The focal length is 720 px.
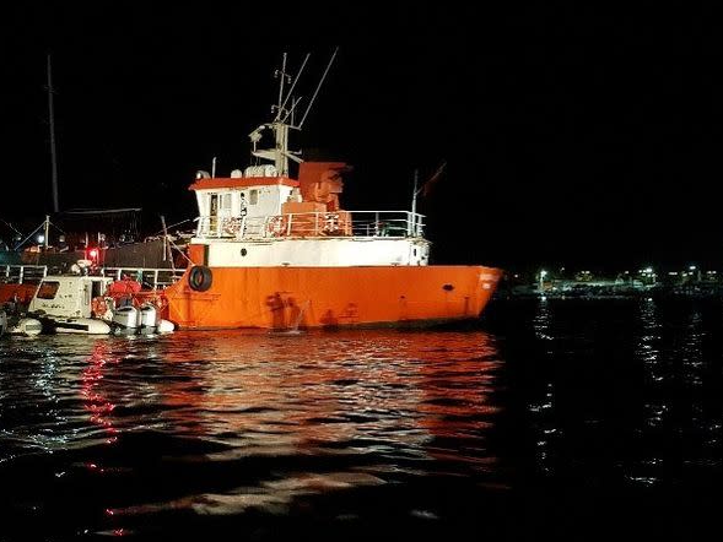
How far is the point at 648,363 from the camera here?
51.7 ft

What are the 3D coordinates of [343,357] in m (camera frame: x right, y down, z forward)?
(-0.39, 1.83, 15.28)

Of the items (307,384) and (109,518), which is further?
(307,384)

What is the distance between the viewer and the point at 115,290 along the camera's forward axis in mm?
22869

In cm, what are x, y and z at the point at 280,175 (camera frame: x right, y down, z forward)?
(-282, -332, 2509)

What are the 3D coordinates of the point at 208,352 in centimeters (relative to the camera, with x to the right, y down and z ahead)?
(-346, 184, 1611)

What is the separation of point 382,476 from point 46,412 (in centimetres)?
501

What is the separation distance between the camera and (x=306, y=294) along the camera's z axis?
22.0 metres

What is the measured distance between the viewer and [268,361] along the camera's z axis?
14.5m

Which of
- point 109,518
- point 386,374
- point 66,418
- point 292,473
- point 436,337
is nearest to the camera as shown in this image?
point 109,518

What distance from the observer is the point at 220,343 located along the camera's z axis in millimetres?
18199

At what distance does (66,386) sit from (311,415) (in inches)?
181

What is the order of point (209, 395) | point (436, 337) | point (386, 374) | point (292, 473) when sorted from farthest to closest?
point (436, 337) → point (386, 374) → point (209, 395) → point (292, 473)

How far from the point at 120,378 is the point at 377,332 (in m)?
10.7

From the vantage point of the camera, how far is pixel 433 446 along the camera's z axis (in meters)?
7.29

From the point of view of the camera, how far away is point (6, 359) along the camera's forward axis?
14772 mm

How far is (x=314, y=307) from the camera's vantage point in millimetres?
22197

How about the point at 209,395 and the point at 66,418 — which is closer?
the point at 66,418

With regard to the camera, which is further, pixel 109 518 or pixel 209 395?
pixel 209 395

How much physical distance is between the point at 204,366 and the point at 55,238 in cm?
2064

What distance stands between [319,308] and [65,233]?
1392cm

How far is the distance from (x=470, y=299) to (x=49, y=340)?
42.1 ft

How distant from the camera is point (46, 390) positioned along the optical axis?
10.7 meters
